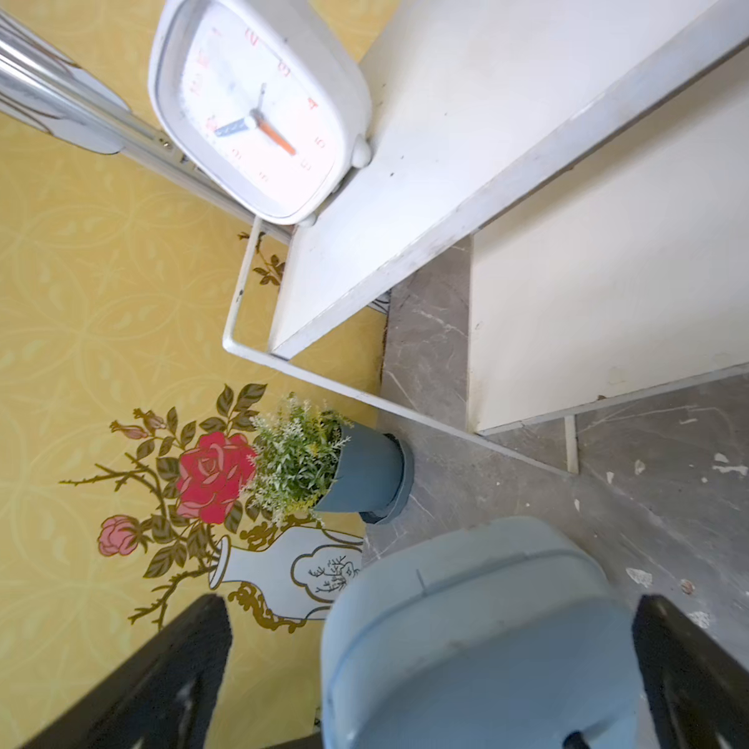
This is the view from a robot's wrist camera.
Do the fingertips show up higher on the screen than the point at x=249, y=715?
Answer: Yes
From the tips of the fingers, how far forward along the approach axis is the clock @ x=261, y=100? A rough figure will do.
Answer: 17 cm
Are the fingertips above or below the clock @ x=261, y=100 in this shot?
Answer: Below
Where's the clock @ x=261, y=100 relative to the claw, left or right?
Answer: Left
